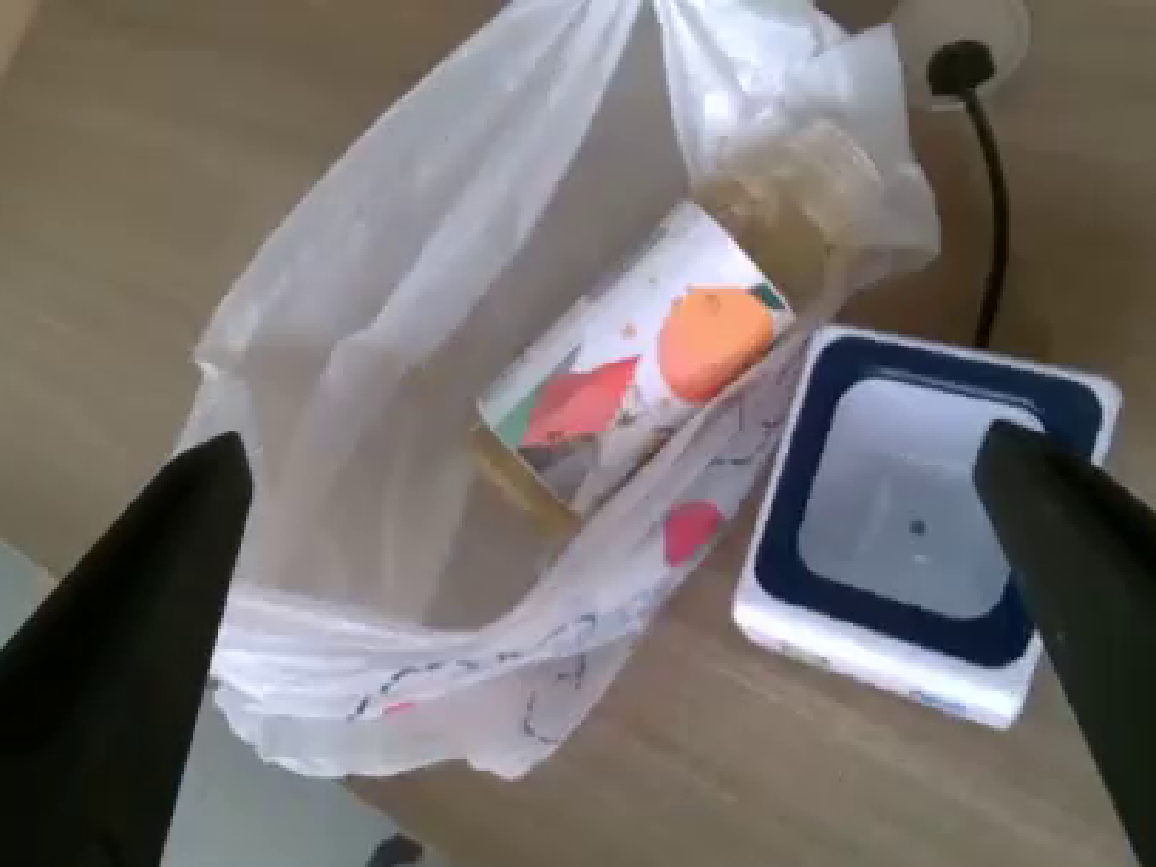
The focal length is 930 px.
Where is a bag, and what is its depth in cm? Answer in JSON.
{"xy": [361, 681], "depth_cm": 30.4}
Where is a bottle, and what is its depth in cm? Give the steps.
Location: (752, 245)
Opposite edges: (626, 260), (733, 377)
Size in the image = sqrt((733 - 626)^2 + (377 - 260)^2) = 159 px
Physical size: about 5.9 cm
Distance = focal length * physical size / size in the image = 930 * 5.9 / 159 = 34.5 cm
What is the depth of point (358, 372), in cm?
40.6
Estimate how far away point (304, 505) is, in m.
0.408
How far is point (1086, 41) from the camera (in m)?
0.347
